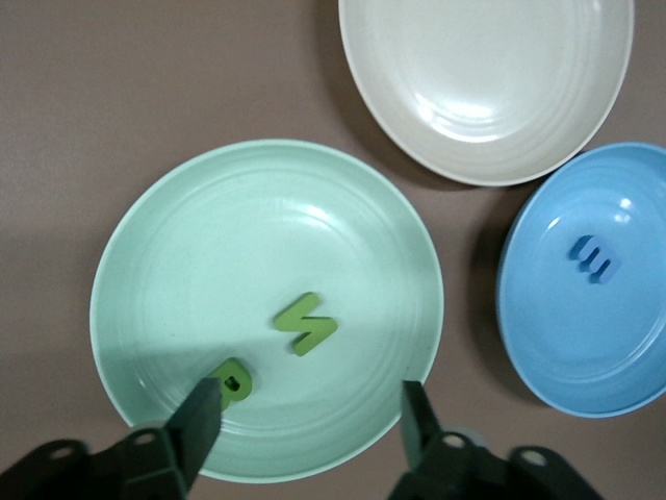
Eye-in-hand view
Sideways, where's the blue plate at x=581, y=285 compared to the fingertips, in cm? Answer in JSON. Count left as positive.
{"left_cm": -18.3}

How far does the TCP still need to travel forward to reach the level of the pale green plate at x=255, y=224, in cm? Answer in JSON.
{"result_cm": 7.6}

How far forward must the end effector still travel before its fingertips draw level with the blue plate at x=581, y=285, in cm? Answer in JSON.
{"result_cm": 12.2}

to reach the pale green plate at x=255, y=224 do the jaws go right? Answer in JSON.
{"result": false}

